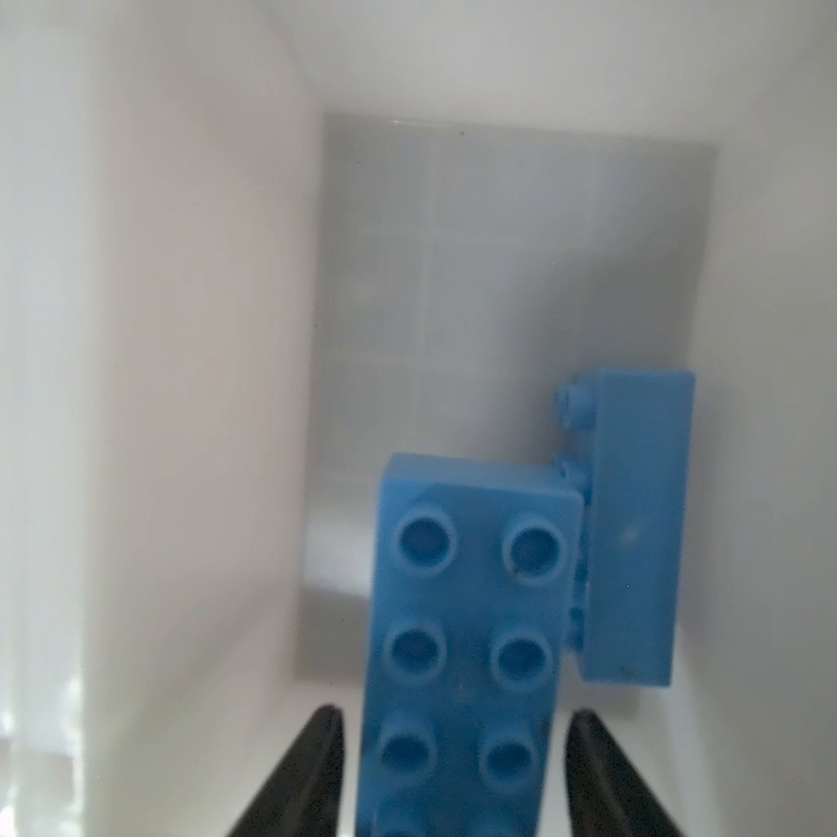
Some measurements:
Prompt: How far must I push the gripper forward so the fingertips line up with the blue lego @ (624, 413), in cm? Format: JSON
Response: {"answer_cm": 2.9}

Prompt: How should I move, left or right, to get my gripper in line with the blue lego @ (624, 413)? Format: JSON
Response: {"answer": "right"}

